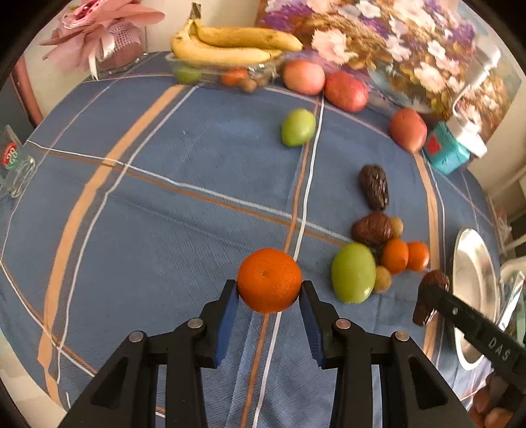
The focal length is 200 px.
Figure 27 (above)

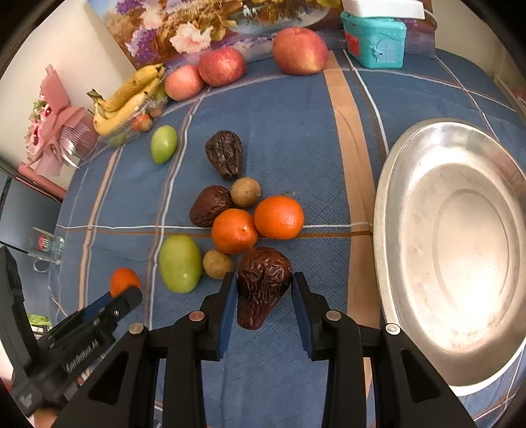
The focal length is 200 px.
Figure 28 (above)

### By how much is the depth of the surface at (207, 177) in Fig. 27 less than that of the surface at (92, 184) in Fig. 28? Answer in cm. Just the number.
15.5

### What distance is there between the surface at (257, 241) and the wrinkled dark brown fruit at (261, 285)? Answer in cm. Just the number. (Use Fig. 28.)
5.8

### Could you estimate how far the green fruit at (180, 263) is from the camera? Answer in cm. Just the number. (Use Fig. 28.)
15.1

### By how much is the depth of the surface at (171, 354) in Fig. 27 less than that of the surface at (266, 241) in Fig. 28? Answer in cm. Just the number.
10.9

